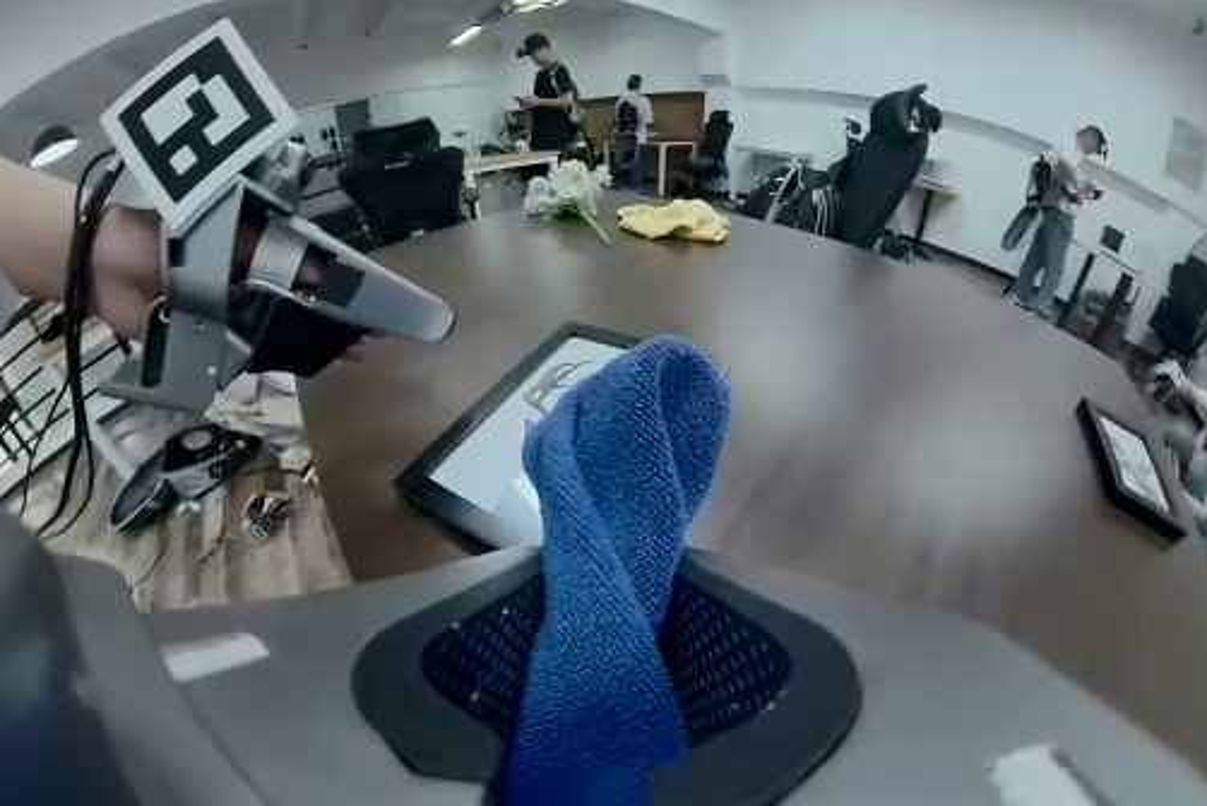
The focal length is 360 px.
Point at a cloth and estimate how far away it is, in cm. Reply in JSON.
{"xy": [688, 217], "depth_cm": 55.8}
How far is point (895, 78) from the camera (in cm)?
244.7
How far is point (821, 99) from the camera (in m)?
3.10
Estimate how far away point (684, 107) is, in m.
4.15
